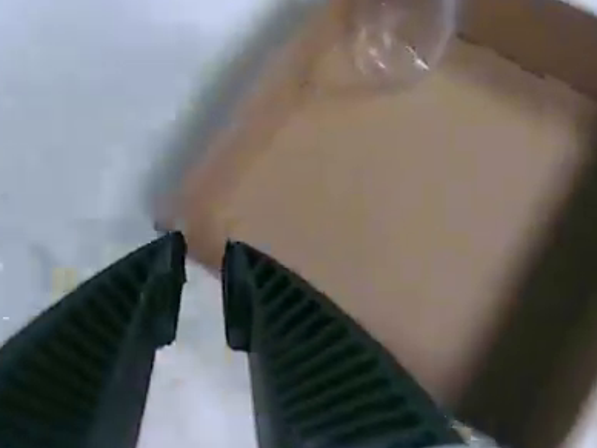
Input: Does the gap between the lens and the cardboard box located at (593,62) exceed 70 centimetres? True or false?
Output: False.
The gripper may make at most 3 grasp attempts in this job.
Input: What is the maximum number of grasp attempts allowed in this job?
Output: At most 3 grasp attempts are allowed.
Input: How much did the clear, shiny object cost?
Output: The photo can't tell us what the clear, shiny object cost.
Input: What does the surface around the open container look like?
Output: It is a pale, whitish-grey surface that looks blurry in the photo.
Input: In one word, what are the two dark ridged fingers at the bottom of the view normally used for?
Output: Gripping
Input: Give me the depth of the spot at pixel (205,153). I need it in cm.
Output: 28.1 centimetres.
